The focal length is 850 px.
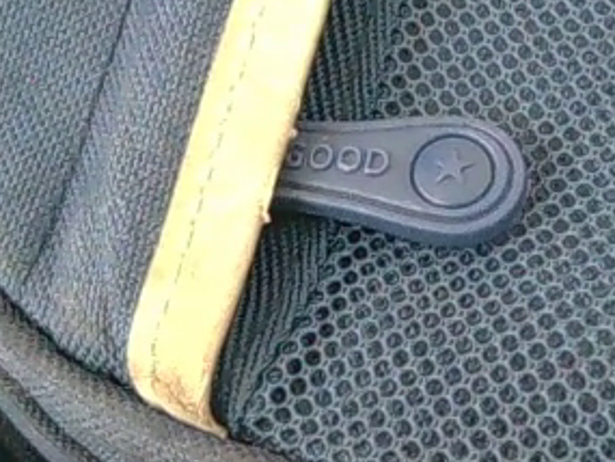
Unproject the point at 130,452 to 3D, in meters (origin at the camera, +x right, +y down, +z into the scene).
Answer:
(-0.018, 0.023, 0.086)

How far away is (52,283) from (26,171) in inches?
0.62

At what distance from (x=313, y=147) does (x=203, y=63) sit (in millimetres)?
17

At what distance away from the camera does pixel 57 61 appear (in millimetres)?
108

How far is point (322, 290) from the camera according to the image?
0.287 ft

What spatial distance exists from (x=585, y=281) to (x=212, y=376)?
0.124 feet

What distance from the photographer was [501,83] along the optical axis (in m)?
0.09

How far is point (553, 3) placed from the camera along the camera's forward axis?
0.09 m

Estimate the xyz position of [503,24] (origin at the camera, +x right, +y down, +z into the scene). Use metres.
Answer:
(0.022, -0.023, 0.094)

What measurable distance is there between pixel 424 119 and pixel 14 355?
0.05m

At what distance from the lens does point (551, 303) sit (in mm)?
80

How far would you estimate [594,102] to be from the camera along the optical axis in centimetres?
8.9

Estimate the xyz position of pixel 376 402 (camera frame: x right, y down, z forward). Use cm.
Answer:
(0.7, 1.7, 8.2)

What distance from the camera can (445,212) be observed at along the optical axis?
0.08m

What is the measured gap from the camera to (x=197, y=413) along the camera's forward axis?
84mm

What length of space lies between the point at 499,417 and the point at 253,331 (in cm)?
2.6

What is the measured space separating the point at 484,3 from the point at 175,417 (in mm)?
56

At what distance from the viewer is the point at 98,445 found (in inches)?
3.58
